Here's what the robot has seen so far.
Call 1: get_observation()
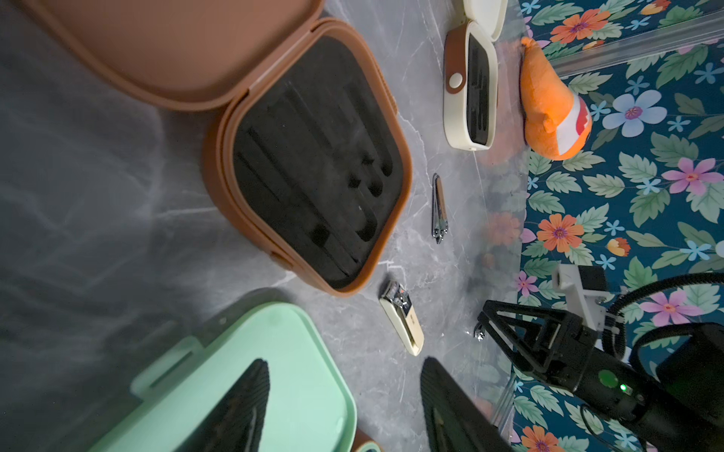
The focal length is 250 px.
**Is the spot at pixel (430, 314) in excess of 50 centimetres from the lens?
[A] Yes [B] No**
B

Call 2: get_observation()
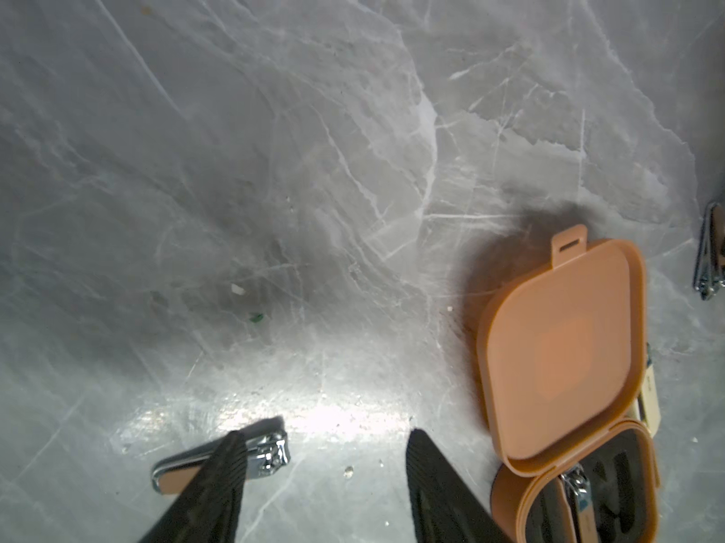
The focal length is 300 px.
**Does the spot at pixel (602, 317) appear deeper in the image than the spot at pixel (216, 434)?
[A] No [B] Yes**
B

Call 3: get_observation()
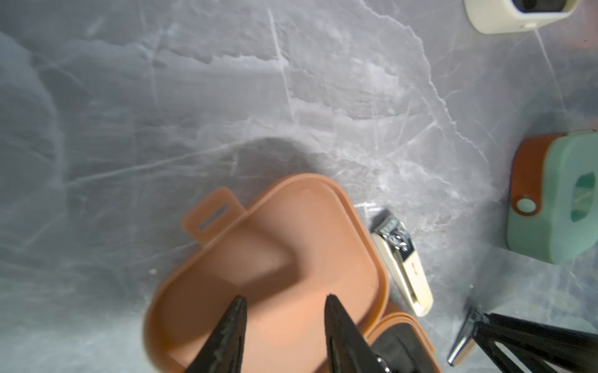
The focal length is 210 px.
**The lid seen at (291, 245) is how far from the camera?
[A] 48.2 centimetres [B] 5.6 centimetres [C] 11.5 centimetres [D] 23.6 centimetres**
C

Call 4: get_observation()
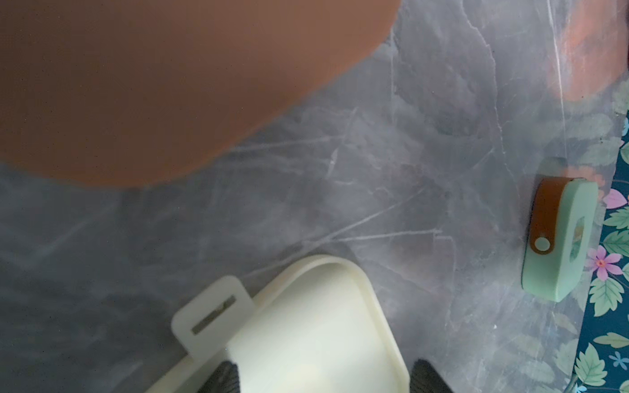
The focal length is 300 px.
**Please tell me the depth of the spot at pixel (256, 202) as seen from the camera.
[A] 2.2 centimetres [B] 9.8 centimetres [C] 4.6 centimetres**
B

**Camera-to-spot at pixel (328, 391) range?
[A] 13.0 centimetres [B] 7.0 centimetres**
A

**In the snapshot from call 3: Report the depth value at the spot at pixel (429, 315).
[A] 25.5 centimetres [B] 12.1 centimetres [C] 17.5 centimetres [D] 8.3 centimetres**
C

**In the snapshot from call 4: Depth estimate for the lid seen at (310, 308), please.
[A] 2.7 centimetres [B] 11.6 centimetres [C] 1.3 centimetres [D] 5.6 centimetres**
B

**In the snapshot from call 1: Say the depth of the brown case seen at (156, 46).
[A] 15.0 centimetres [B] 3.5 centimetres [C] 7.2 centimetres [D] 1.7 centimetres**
C

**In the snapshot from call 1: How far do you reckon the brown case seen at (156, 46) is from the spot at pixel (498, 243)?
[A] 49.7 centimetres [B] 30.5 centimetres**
A

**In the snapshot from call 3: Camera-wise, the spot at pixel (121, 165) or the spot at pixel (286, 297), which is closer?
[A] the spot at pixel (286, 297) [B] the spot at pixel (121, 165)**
B

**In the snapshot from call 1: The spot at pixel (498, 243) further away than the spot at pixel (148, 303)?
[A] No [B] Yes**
B

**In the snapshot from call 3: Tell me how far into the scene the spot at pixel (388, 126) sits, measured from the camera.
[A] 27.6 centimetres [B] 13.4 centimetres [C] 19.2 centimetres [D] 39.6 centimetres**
B

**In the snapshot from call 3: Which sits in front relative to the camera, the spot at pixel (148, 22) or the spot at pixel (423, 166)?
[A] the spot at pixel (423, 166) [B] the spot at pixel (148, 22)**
B

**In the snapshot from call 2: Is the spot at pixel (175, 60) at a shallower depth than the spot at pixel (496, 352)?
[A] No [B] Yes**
B

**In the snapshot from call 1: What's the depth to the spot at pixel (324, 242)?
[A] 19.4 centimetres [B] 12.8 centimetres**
B

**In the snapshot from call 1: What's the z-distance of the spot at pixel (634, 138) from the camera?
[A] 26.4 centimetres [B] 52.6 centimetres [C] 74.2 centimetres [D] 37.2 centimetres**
B

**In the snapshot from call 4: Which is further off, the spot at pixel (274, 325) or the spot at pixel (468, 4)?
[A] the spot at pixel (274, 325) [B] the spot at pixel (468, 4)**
B

